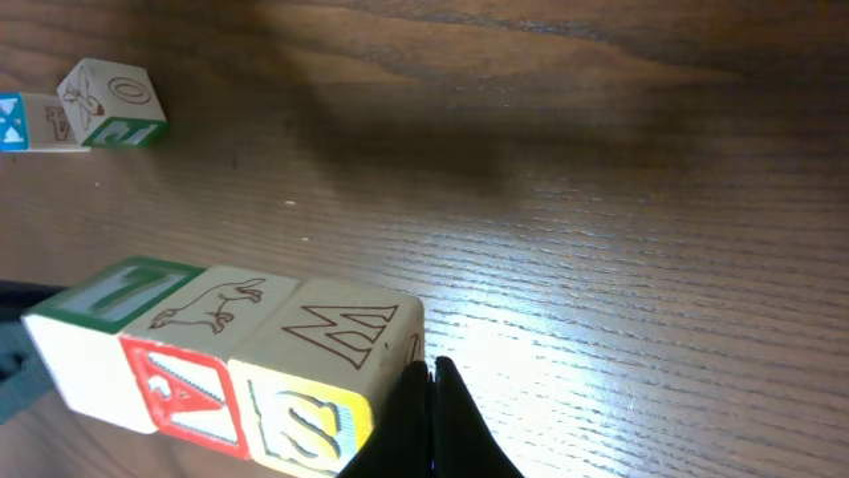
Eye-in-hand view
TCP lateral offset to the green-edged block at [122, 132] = 14.7 cm left
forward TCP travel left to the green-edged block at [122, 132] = 13.9 cm
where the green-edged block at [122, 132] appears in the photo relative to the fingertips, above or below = above
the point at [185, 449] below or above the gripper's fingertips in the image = below
